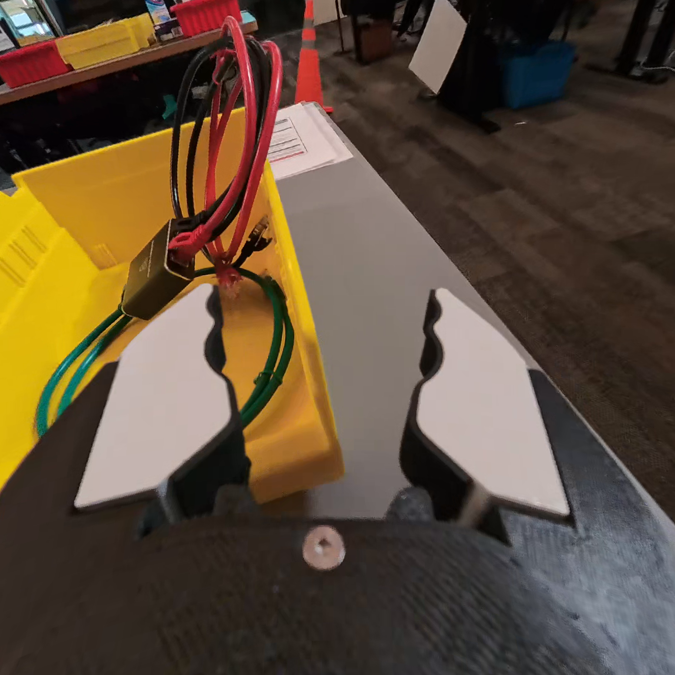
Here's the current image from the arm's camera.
How far are the point at x=547, y=392 and the small black box-shaped switch located at x=154, y=279 from each other?
Answer:
9.0 in
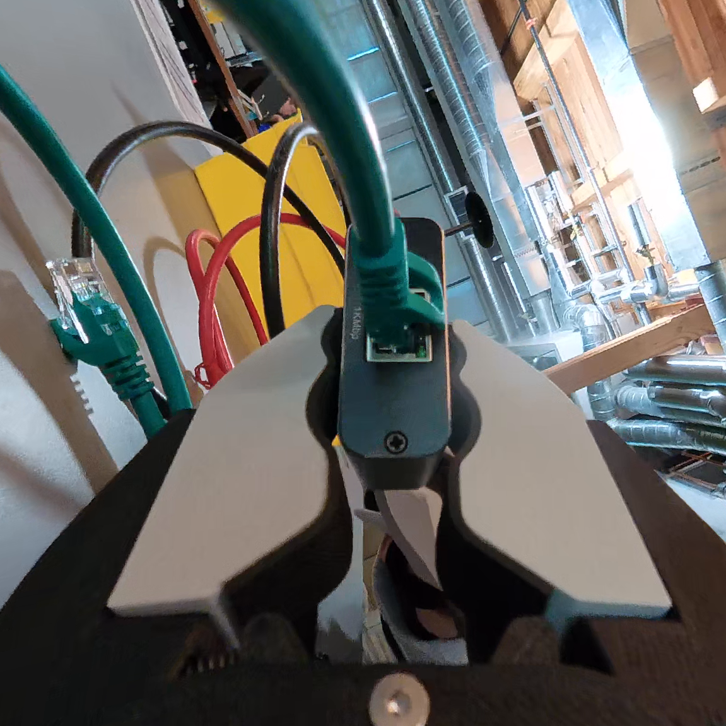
How far are the point at x=724, y=441 and the dark switch located at x=394, y=400 from each other?
Answer:
148.8 in
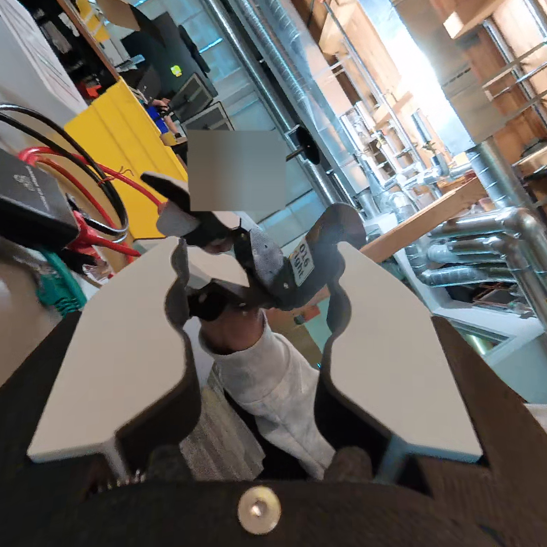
How far are the point at x=460, y=293 and the switch located at x=13, y=195 from each other?
Answer:
190.0 in
